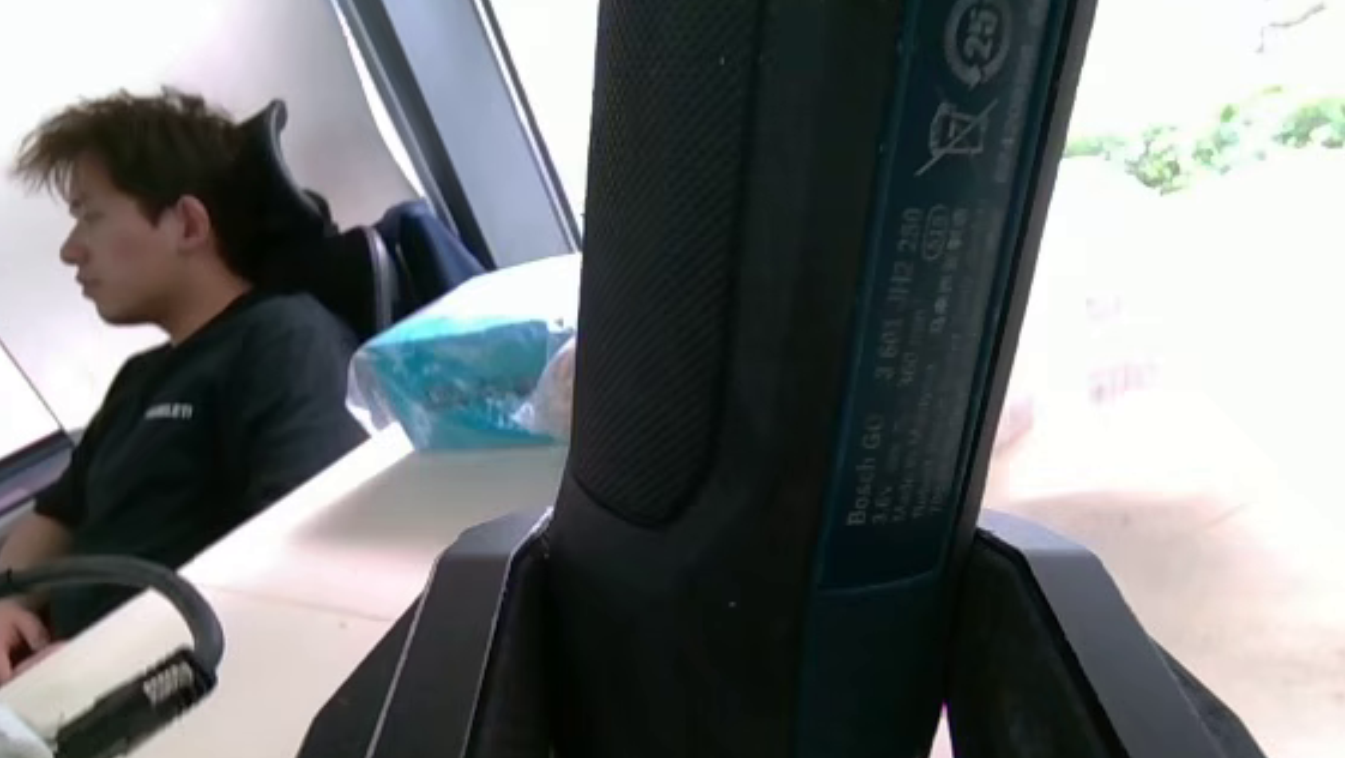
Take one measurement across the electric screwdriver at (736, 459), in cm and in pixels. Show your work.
Physical size: about 3.2 cm
Opposite edges: (571, 443), (981, 483)
Size in pixels = sqrt((981 - 571)^2 + (483 - 443)^2) = 412 px
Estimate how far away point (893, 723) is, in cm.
7.8
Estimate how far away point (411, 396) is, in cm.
68.2
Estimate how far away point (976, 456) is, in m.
0.071
